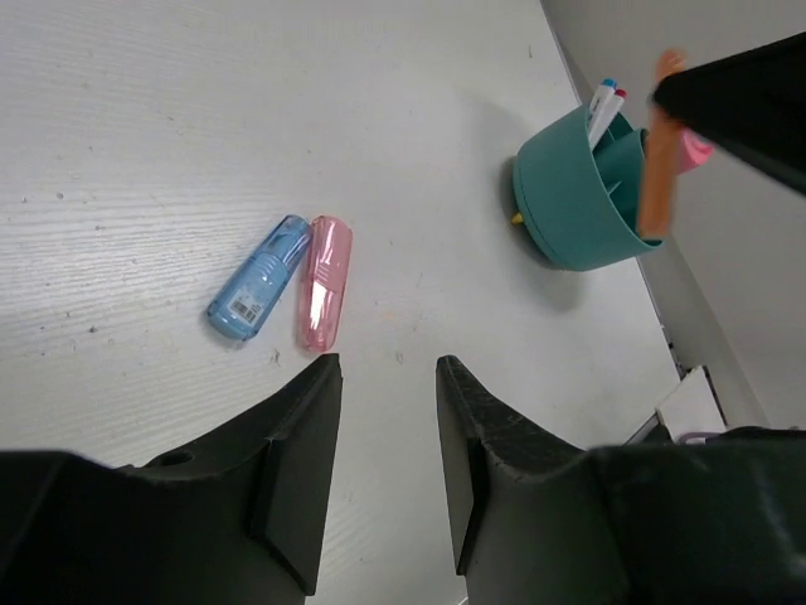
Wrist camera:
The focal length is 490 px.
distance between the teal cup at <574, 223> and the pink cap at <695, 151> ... 11.2 centimetres
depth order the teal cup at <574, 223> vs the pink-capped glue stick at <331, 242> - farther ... the teal cup
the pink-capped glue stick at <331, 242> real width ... 2.4 centimetres
